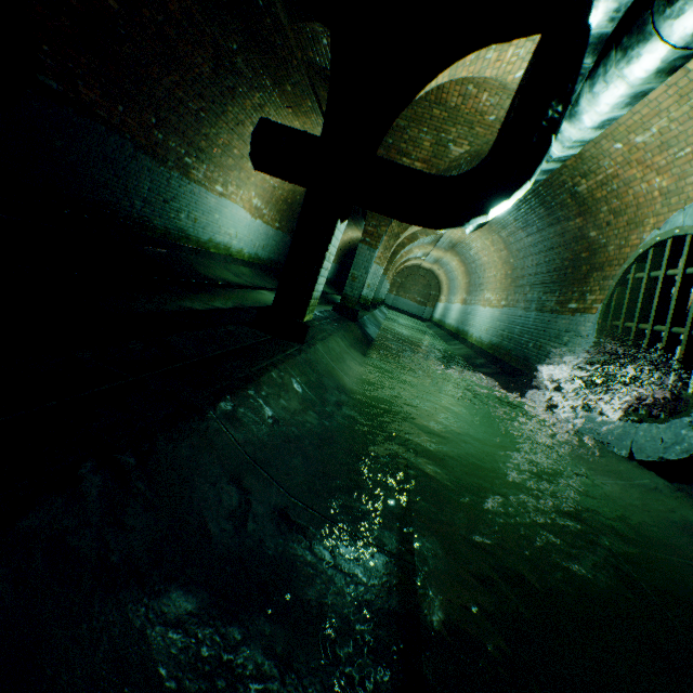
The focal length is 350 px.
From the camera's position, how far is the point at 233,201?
11.0m

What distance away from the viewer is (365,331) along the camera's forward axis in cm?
860

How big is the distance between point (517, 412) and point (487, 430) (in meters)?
1.58

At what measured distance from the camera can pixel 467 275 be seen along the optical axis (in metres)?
19.3

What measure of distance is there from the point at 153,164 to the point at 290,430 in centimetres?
780

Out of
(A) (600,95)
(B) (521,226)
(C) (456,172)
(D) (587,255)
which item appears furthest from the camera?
(B) (521,226)

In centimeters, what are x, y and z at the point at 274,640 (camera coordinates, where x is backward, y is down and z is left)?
(-111, 94, 23)

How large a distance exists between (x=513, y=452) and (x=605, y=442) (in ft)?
4.57

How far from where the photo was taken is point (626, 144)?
206 inches

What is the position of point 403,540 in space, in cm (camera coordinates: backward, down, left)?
(-188, 105, -31)

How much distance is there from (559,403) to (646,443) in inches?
97.5

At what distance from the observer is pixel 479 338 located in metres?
13.9

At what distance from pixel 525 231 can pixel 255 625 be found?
11.2 metres

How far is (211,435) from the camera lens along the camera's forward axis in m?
1.65

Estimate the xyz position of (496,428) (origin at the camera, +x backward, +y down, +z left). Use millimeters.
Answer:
(-5402, 1275, -2338)

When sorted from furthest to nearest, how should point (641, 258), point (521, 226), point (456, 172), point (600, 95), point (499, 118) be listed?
point (521, 226) → point (456, 172) → point (499, 118) → point (641, 258) → point (600, 95)

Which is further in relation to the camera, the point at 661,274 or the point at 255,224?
the point at 255,224

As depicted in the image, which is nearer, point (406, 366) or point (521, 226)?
point (406, 366)

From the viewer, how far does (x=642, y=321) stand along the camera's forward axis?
4.88 metres

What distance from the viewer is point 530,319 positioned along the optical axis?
959 centimetres

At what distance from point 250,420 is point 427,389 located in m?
4.77

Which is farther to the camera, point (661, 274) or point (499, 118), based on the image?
point (499, 118)

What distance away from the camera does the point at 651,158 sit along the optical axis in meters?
5.03
